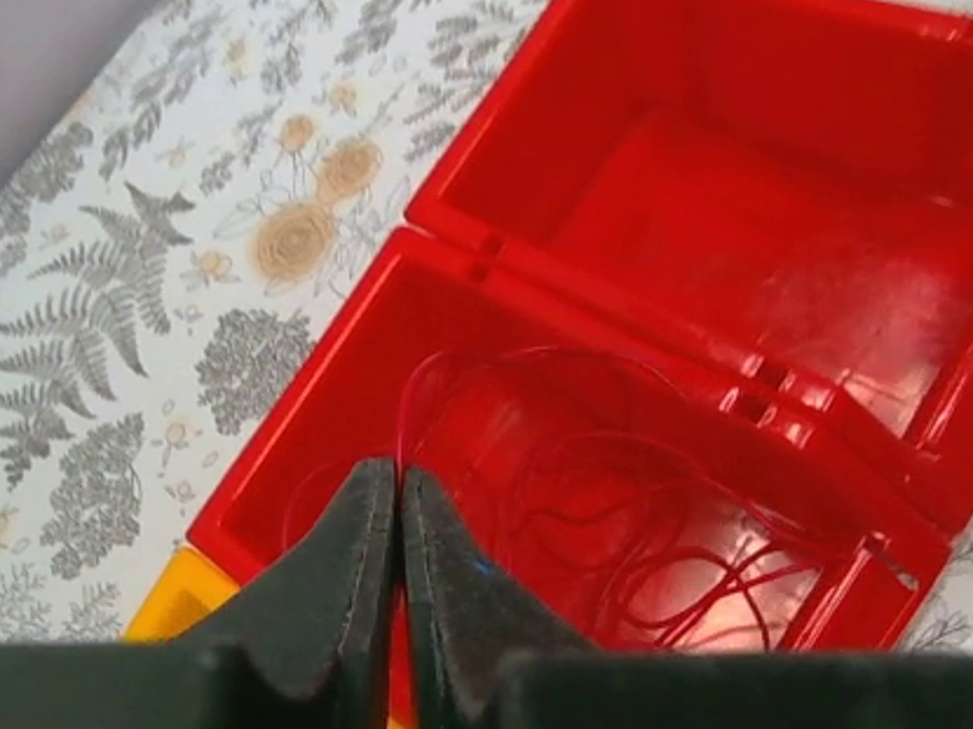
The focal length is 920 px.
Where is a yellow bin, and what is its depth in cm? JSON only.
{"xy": [195, 589], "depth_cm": 27.4}
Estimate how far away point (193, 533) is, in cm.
28.0
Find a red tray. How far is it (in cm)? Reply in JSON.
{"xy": [772, 244], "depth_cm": 32.3}
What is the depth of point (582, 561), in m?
0.310
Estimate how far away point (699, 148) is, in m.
0.346
